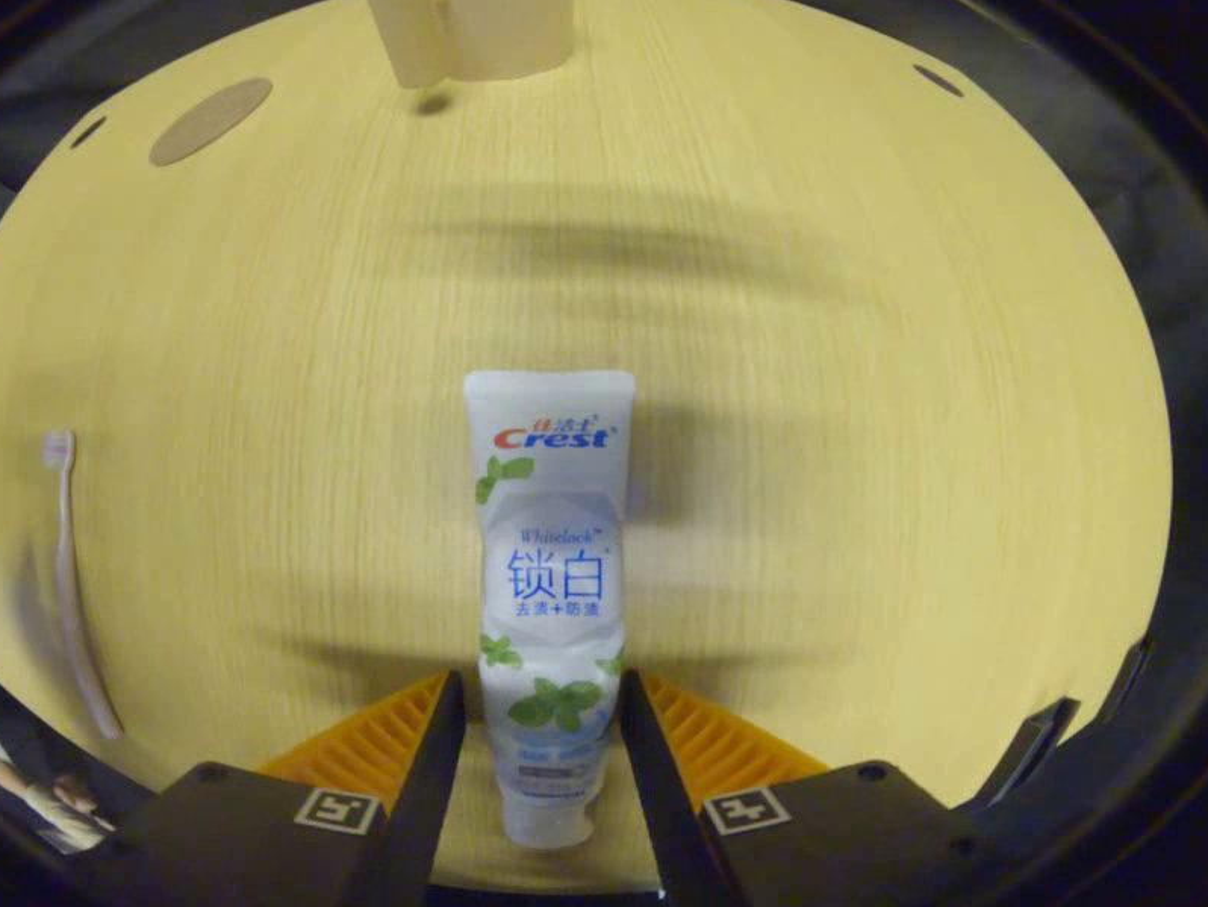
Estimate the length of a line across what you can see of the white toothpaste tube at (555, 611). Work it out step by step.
Actual span ≈ 3.4 cm
Edge pixels: (482, 610), (621, 612)
Apparent span = √((621 − 482)² + (612 − 610)²) = 139 px
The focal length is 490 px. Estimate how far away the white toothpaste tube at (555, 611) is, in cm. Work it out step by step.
Depth = focal length × actual span / apparent span = 490 × 3.4 / 139 = 12.0 cm
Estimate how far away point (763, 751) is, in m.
0.085
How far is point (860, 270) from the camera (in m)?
0.137
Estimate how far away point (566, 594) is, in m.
0.112
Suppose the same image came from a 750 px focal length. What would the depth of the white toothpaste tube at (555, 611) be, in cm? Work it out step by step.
Depth = focal length × actual span / apparent span = 750 × 3.4 / 139 = 18.3 cm
